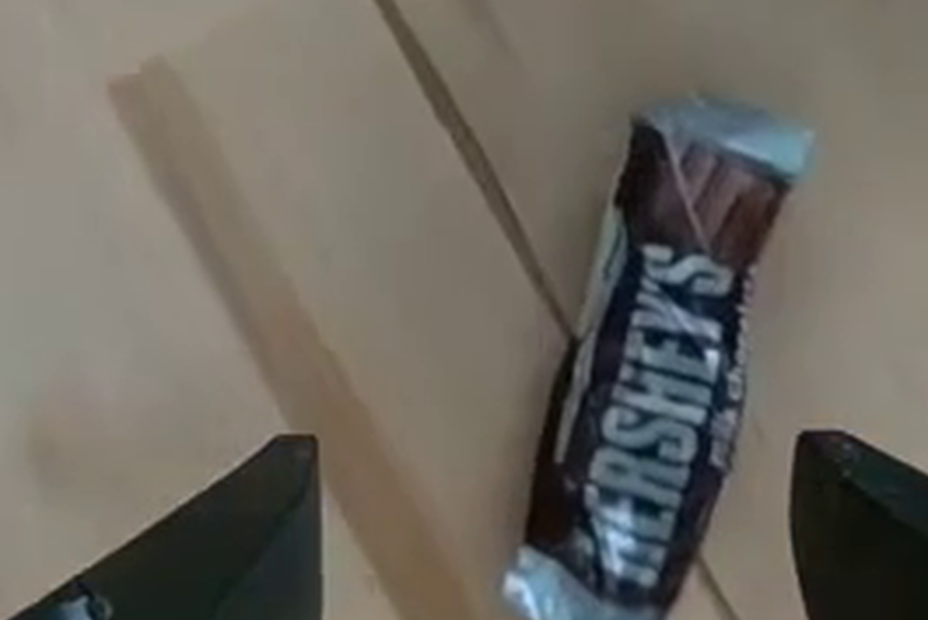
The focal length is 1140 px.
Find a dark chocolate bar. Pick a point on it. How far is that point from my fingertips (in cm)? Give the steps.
Where the fingertips would meet: at (591, 492), depth: about 10.9 cm
Dark chocolate bar: at (646, 408), depth: about 16.7 cm
Forward = object depth - fingertip depth = 16.7 - 10.9 = 5.8 cm
Right of the fingertips: about 1.4 cm
Down from the fingertips: about -0.2 cm
Total distance = sqrt(forward^2 + right^2 + down^2) = sqrt(5.8^2 + 1.4^2 + (-0.2)^2) = 6.0 cm
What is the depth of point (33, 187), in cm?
17.5
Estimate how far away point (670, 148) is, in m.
0.17
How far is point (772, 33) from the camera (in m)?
0.18
